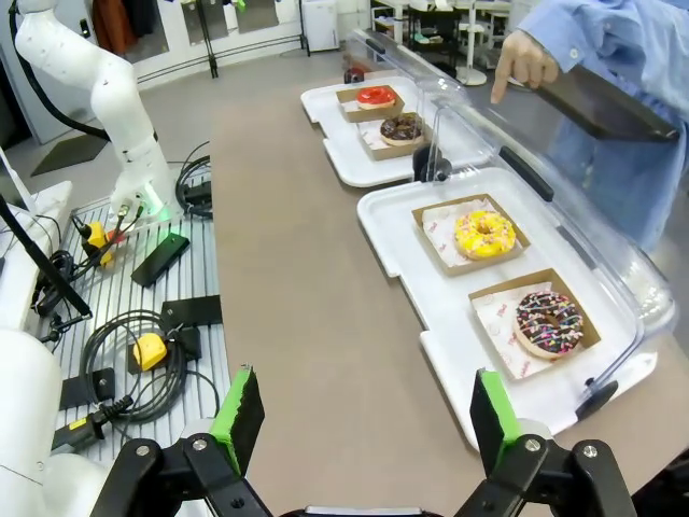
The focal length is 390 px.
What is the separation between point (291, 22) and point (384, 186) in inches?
156.61

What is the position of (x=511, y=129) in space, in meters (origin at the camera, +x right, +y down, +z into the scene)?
(0.222, -0.183, 0.462)

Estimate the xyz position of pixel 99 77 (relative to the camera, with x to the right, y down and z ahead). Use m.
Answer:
(-0.526, -0.409, 0.648)

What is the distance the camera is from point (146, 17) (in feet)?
10.14

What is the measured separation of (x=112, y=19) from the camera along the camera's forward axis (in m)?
2.79

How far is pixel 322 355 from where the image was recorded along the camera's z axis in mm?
480

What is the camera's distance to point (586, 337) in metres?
0.42

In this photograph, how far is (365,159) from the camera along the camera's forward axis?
73.9 cm

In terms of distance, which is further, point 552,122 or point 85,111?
point 85,111

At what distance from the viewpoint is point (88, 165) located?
2626 mm

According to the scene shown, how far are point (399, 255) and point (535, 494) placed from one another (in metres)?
0.49

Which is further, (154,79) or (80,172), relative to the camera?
(154,79)

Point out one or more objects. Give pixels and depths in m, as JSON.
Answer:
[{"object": "yellow sprinkled donut", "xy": [482, 232], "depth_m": 0.571}]

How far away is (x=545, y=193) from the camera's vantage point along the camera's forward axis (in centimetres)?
35.3

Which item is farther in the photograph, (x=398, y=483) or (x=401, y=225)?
(x=401, y=225)

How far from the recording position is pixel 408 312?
1.684 feet

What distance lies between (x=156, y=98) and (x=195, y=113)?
2.901 feet

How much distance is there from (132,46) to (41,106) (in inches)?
46.35
